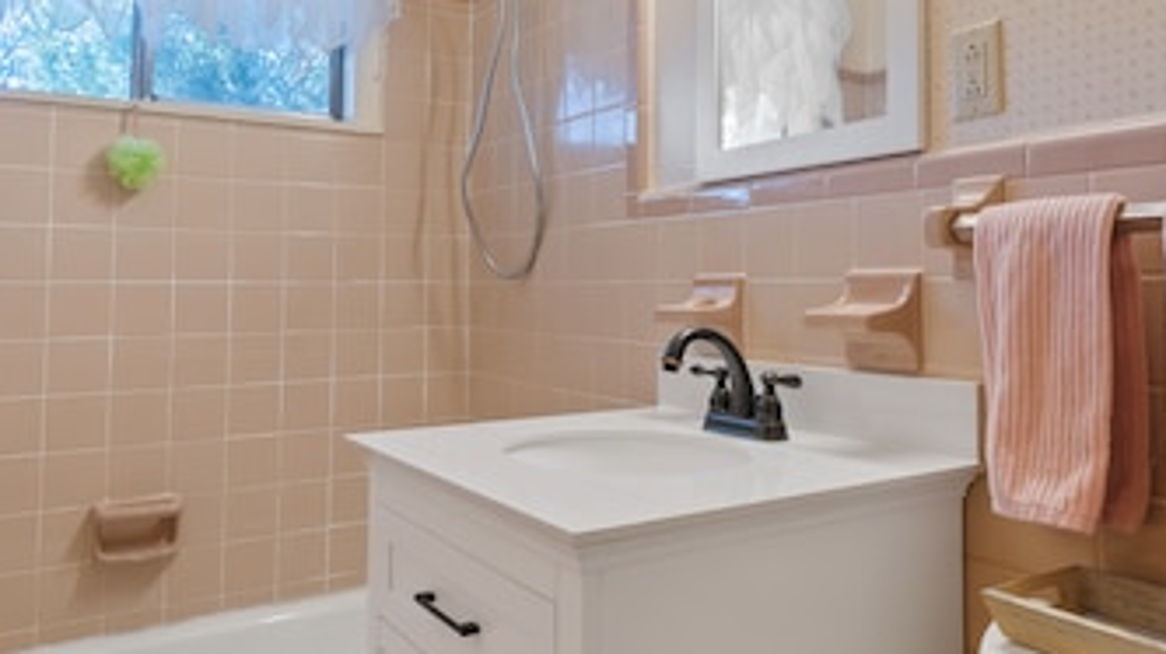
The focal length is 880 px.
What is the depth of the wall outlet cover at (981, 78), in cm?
107.7
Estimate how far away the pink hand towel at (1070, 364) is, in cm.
85.2
